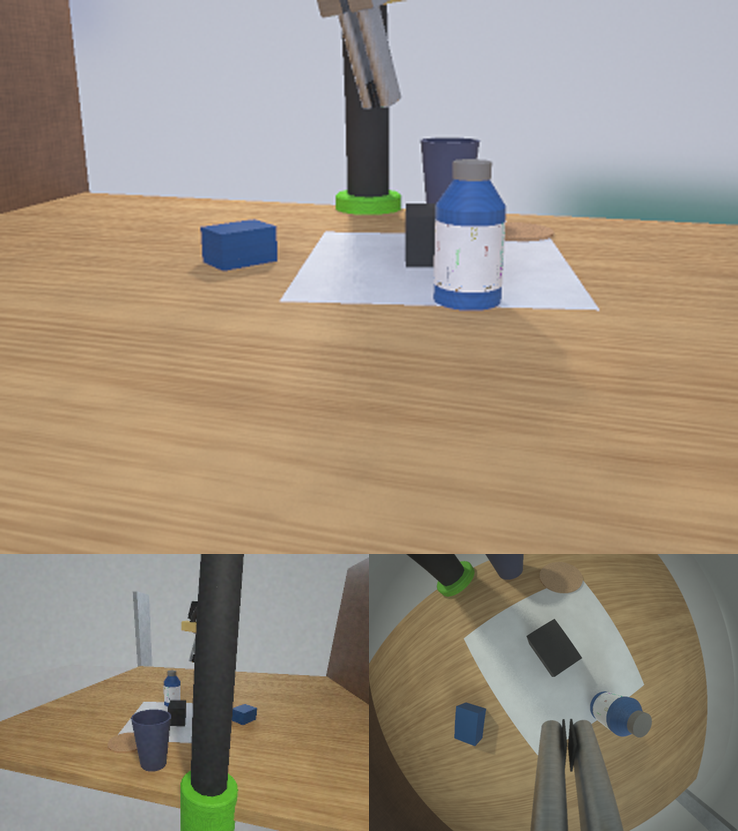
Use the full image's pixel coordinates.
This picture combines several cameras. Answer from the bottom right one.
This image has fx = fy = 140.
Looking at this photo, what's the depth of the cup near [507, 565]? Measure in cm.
~16.1 cm
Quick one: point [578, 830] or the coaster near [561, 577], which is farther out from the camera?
Point [578, 830]
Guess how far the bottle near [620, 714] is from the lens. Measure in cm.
~16.1 cm
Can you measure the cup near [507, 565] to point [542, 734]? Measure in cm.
~25.7 cm
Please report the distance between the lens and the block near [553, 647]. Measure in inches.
~7.2 in
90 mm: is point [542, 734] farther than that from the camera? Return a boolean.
False
